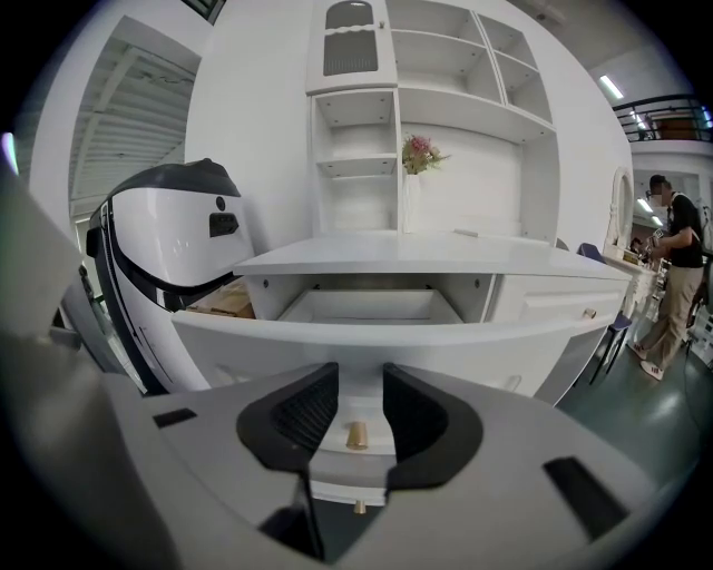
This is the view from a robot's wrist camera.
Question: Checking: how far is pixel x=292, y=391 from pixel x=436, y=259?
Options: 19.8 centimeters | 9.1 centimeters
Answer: 19.8 centimeters

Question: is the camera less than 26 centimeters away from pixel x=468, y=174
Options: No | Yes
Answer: No

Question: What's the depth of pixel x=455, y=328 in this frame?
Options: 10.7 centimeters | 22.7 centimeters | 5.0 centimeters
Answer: 10.7 centimeters

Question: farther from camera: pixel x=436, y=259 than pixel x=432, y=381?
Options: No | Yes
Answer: Yes

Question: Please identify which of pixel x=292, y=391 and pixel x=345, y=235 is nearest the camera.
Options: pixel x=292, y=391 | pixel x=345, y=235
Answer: pixel x=292, y=391

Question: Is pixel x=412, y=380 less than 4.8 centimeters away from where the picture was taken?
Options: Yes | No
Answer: No

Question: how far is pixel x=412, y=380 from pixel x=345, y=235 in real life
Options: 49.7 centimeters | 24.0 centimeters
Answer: 49.7 centimeters

